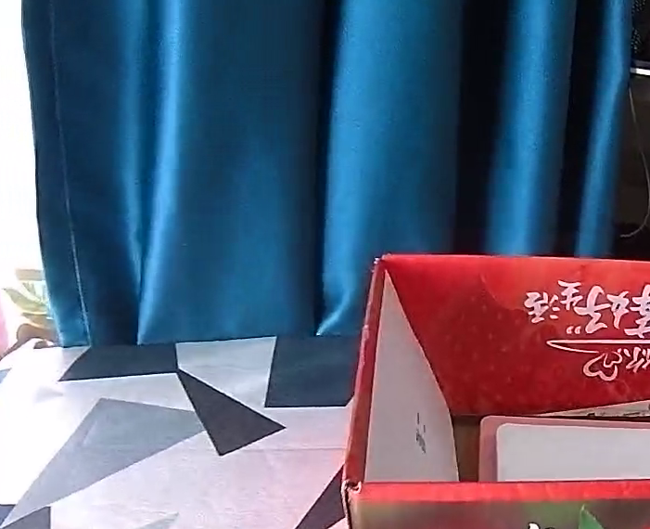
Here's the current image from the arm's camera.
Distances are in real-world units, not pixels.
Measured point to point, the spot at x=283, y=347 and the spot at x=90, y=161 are 0.232m apart.
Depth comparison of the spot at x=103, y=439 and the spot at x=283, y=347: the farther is the spot at x=283, y=347.
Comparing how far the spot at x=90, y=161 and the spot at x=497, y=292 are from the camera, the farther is the spot at x=90, y=161.
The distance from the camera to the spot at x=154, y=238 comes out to 0.562m.
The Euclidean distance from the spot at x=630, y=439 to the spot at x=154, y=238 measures 0.393m.
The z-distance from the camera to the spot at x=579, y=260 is 0.412m.
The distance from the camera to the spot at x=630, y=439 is 0.375m.
